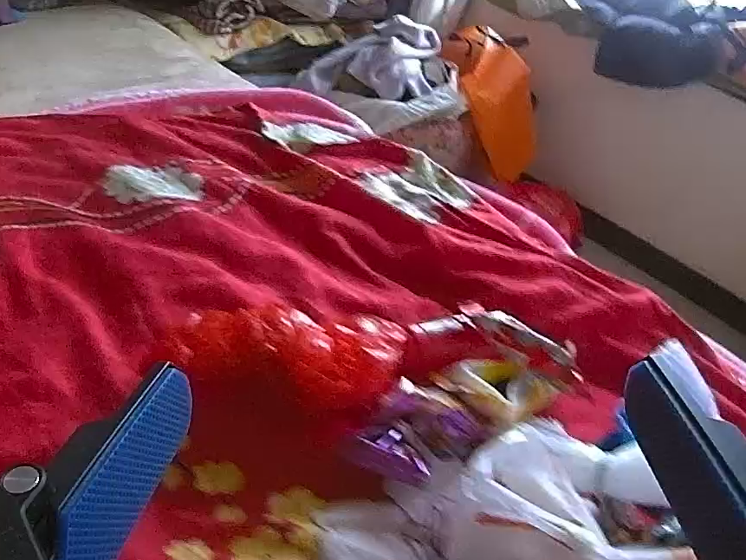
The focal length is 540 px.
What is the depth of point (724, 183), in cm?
140.1
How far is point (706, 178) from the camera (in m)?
1.441
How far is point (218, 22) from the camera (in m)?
1.506
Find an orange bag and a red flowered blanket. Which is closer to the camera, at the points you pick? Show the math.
Orange bag: pixel (495, 77), depth ≈ 155.1 cm
Red flowered blanket: pixel (37, 237), depth ≈ 36.9 cm
Compare the depths: 36.9 < 155.1
Closer: red flowered blanket
